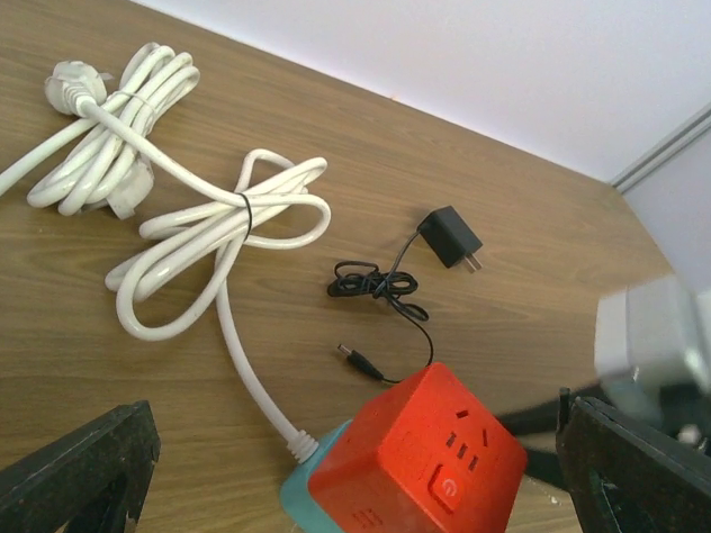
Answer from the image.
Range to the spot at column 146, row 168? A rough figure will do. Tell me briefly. Approximately 25 centimetres.
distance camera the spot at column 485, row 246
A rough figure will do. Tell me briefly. It's roughly 45 centimetres from the lens.
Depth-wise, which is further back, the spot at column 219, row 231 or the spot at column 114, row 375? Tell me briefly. I think the spot at column 219, row 231.
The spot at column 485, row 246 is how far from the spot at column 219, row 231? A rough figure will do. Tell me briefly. I get 29 centimetres.
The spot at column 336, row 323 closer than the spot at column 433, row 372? No.
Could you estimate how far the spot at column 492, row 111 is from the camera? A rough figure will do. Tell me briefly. I'd estimate 64 centimetres.
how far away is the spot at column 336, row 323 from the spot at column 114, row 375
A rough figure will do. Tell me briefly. It's about 14 centimetres.
